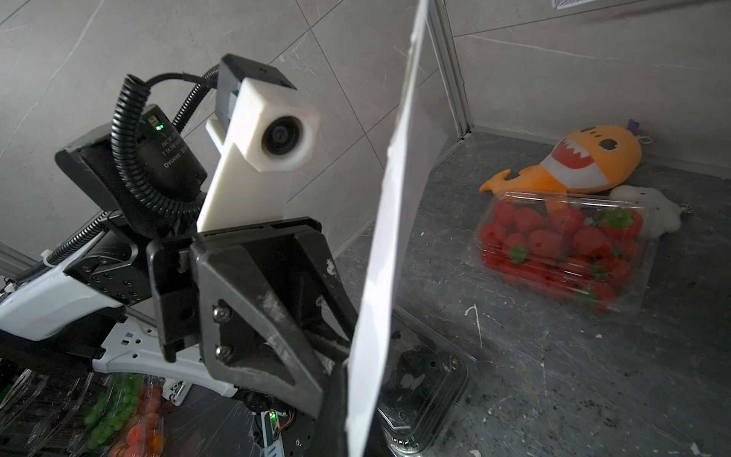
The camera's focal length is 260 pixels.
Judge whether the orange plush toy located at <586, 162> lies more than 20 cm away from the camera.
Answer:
yes
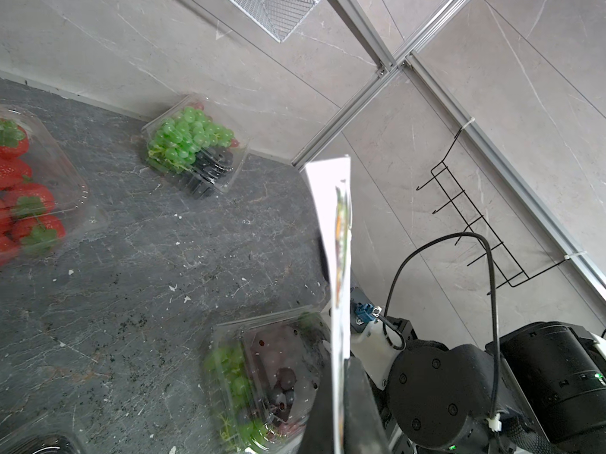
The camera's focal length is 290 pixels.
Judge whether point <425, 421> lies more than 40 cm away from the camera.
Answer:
no
